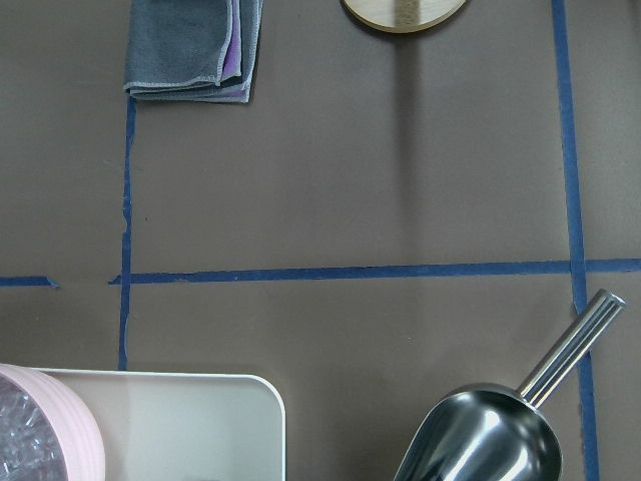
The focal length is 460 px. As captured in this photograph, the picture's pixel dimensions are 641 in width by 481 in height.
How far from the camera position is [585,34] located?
38.6 centimetres

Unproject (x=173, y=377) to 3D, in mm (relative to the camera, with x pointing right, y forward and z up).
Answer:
(-136, 427, -127)

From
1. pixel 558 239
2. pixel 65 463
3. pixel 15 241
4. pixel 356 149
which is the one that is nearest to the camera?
pixel 65 463

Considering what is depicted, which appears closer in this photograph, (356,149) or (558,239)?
(558,239)

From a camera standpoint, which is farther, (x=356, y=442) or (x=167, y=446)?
(x=167, y=446)

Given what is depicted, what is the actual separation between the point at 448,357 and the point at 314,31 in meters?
0.318

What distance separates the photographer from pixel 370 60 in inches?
16.63

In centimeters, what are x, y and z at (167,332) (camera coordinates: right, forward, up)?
(-14.5, 43.7, -8.8)

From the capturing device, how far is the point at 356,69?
0.424 metres

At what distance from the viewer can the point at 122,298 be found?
45.1cm

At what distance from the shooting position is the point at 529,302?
1.229 ft

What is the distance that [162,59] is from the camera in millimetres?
452

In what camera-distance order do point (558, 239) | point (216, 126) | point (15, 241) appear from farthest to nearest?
point (15, 241), point (216, 126), point (558, 239)

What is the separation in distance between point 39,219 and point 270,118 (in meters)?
0.265

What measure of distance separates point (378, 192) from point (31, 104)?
386 millimetres

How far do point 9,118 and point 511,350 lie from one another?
55.4 cm

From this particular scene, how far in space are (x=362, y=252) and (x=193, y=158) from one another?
0.617ft

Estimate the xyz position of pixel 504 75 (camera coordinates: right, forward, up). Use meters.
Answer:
(0.156, 0.396, 0.140)

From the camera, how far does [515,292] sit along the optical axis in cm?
37.7

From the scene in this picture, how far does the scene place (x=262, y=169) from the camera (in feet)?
1.423

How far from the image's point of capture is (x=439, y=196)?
1.304ft

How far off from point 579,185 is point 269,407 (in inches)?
12.54

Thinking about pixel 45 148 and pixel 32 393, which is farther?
pixel 45 148
